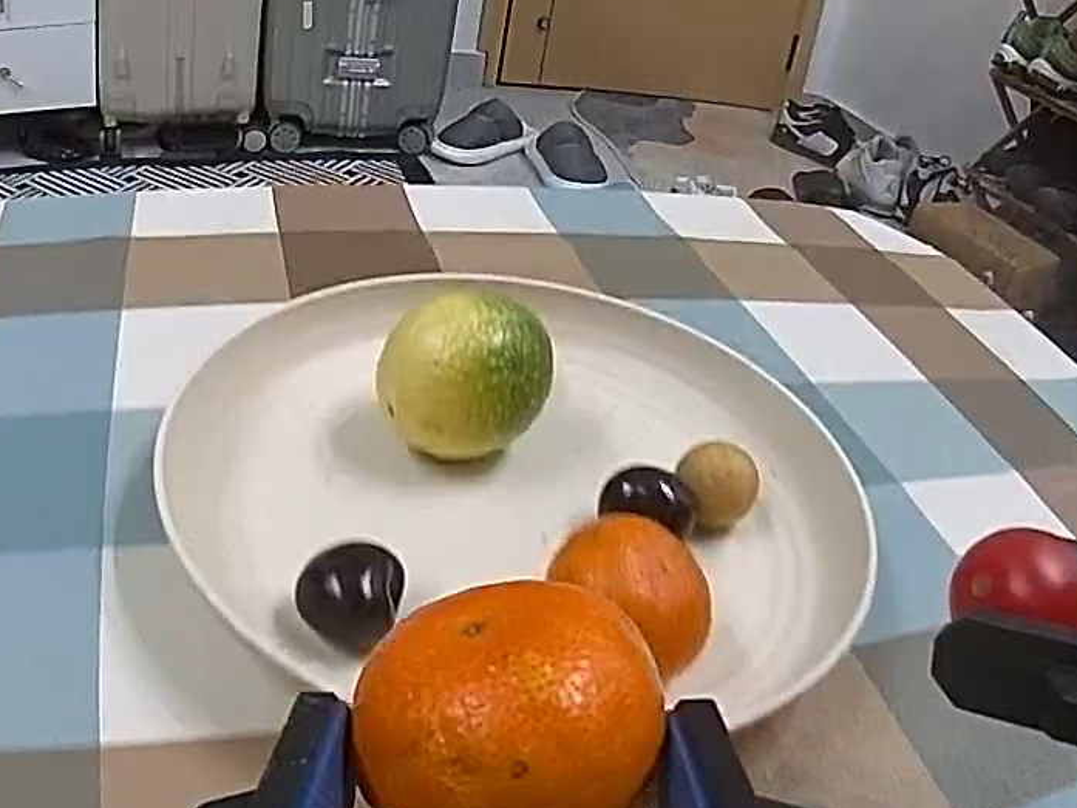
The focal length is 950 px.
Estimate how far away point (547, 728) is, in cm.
10.8
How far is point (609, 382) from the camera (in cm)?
33.0
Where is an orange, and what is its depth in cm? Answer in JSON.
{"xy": [510, 716], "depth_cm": 10.8}
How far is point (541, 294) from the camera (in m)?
0.333
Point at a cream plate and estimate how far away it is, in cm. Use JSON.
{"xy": [278, 458], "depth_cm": 27.3}
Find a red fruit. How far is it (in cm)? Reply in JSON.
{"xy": [1034, 575], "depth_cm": 15.0}
